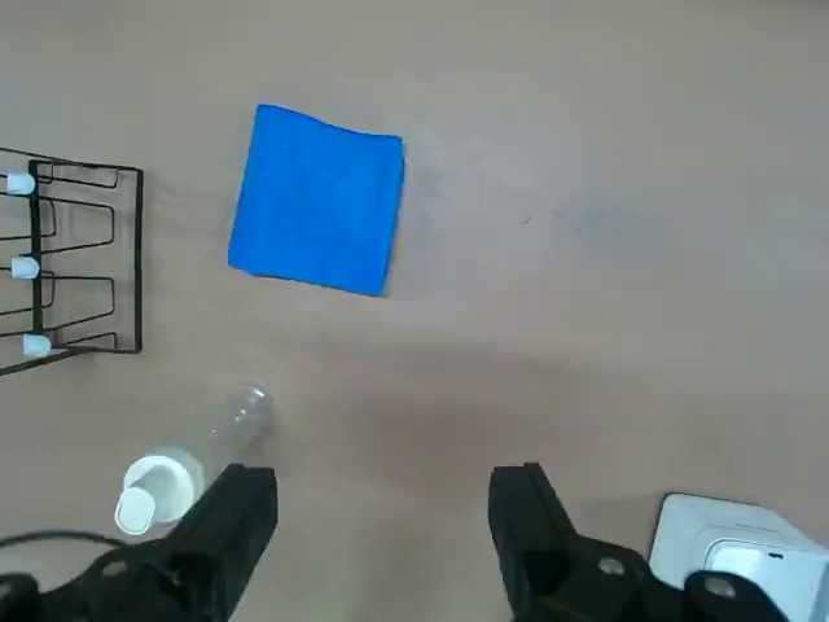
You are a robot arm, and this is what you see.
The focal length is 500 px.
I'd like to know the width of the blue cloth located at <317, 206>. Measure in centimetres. Edge to edge, the blue cloth located at <317, 206> spans 18 centimetres.
